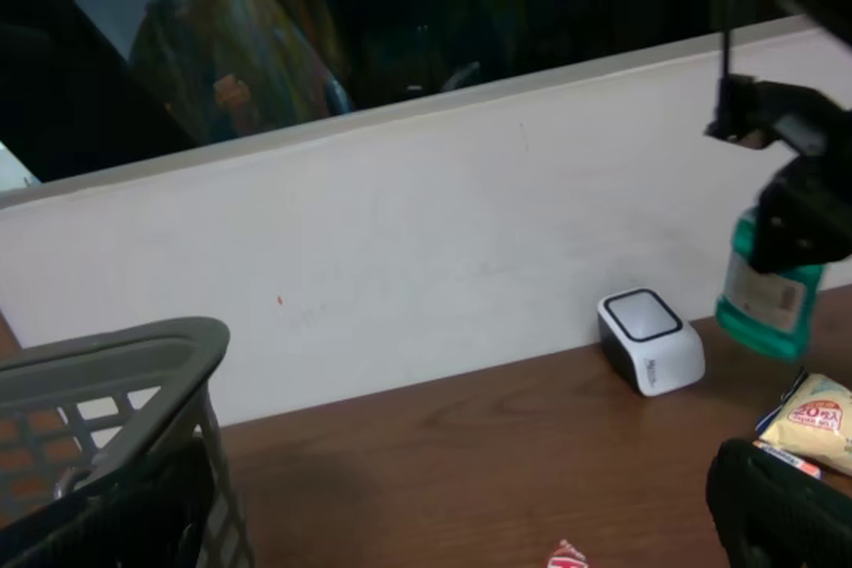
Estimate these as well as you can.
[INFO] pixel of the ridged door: Can't see any ridged door.
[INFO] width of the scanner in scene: 11 cm.
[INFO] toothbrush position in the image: No toothbrush visible.
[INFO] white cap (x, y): Can't see any white cap.
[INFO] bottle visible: Yes.
